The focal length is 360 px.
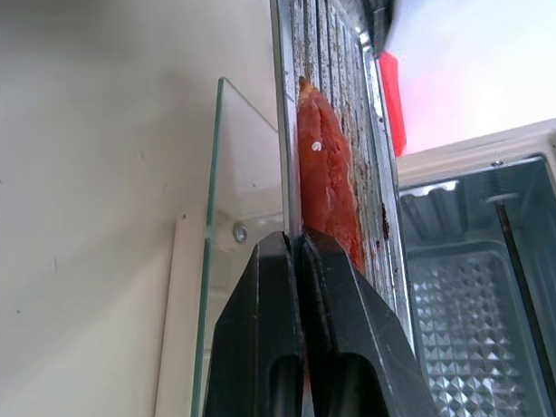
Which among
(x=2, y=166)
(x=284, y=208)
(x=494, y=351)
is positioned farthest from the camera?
(x=494, y=351)

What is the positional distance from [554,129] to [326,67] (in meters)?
0.164

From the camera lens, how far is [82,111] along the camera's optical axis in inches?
6.94

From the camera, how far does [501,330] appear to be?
0.330 meters

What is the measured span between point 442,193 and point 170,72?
22.3 centimetres

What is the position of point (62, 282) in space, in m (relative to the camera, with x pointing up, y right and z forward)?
(-0.031, -0.089, 0.146)

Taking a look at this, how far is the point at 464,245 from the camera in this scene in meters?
0.362

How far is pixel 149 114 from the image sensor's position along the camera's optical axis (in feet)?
0.710

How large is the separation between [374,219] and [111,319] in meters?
0.136

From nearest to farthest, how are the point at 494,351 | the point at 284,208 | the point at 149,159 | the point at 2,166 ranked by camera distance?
the point at 284,208 < the point at 2,166 < the point at 149,159 < the point at 494,351

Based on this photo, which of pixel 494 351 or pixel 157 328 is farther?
pixel 494 351

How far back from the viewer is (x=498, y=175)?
0.250m

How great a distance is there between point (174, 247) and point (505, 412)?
315 millimetres

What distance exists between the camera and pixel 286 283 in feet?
0.231

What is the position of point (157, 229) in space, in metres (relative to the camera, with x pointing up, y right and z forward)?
(-0.012, -0.067, 0.198)

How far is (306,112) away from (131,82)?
14.4 cm

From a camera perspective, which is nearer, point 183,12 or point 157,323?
point 157,323

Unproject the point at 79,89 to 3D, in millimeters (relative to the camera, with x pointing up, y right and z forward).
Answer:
(61, -101, 178)

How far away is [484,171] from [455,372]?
0.207 metres

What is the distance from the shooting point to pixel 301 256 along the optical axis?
0.084 metres

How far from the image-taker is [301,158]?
106 mm

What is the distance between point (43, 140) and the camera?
155mm

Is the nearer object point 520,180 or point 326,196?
point 326,196
